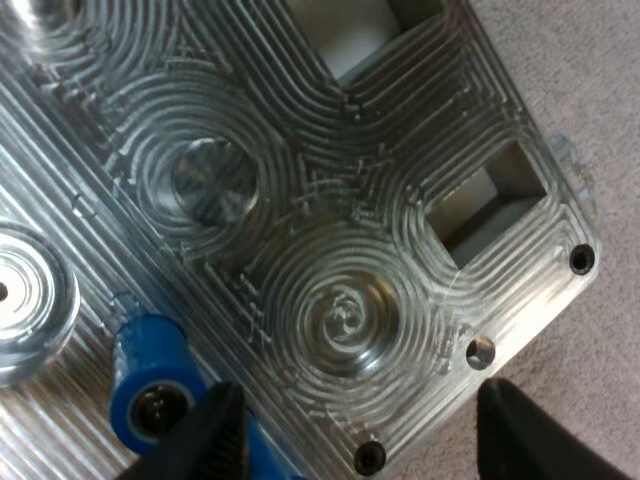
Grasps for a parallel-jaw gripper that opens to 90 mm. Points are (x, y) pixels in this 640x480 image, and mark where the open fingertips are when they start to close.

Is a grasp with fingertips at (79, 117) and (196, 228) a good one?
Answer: No

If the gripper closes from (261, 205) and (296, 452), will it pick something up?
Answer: No

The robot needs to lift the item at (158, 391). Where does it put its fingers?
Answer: [[85, 312], [195, 407]]

